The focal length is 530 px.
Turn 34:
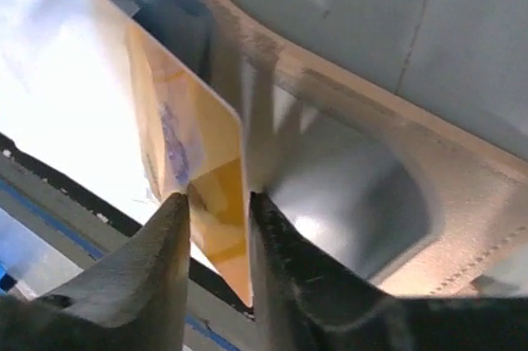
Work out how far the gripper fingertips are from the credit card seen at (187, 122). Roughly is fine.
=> Approx. 3cm.
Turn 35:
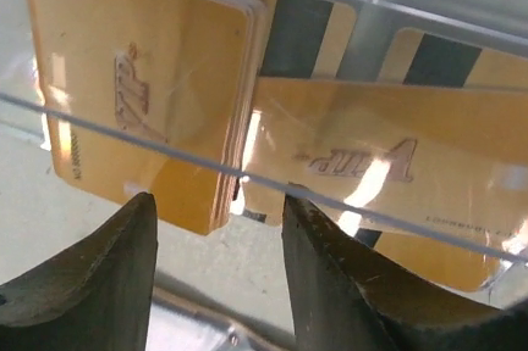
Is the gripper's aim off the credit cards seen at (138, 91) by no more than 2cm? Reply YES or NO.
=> NO.
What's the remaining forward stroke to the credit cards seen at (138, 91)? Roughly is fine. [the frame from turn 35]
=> Approx. 2cm.
